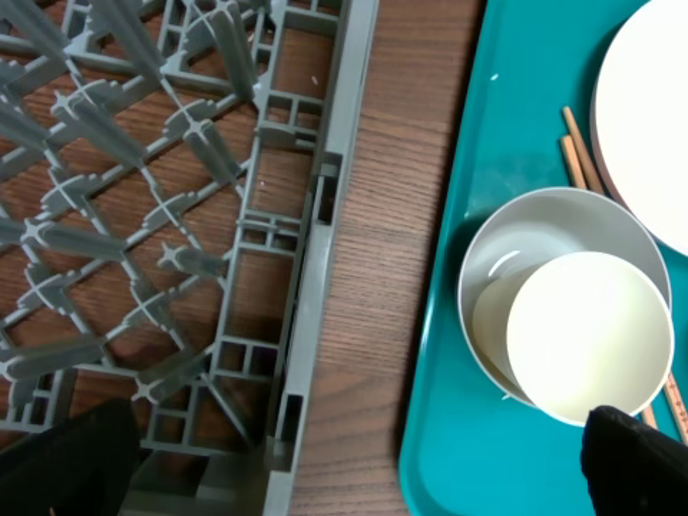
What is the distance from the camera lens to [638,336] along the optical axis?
7.94 inches

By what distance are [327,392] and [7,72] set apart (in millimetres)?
245

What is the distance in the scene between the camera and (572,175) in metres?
0.291

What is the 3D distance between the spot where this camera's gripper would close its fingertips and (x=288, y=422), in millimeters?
103

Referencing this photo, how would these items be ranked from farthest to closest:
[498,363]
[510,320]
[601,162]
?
[601,162], [498,363], [510,320]

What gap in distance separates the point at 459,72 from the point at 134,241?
0.223 meters

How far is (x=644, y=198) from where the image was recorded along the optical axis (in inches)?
11.45

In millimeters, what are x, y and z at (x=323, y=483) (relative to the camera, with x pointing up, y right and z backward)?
(-133, -12, -273)

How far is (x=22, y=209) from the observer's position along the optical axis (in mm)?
267

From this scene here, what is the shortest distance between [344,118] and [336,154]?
0.048 ft

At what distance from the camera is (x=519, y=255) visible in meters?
0.283

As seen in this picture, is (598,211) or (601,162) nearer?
(598,211)

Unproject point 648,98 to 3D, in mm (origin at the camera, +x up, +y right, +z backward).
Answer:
(105, 201, -297)

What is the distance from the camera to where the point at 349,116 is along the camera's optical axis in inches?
7.22

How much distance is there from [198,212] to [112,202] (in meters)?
0.049

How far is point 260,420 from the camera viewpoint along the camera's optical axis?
26.4 cm

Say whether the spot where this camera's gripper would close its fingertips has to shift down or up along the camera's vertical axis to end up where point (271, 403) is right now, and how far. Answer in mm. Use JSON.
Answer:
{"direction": "down", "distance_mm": 45}

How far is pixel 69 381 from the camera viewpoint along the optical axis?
0.843 feet

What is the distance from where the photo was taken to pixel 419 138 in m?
0.292

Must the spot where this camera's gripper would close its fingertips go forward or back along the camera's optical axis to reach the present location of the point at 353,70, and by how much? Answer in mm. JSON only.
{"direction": "forward", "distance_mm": 90}

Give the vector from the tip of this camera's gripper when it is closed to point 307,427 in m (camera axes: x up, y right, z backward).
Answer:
(-0.066, -0.024, -0.180)

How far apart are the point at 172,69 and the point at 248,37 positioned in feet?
0.163

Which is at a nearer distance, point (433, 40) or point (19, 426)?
point (19, 426)

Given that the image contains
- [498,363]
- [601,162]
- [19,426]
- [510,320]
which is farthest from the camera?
[601,162]

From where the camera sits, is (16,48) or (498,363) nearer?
(498,363)

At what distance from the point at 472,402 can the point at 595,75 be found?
0.228 metres

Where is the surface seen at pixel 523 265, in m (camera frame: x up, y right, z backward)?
(-0.005, 0.111, -0.284)
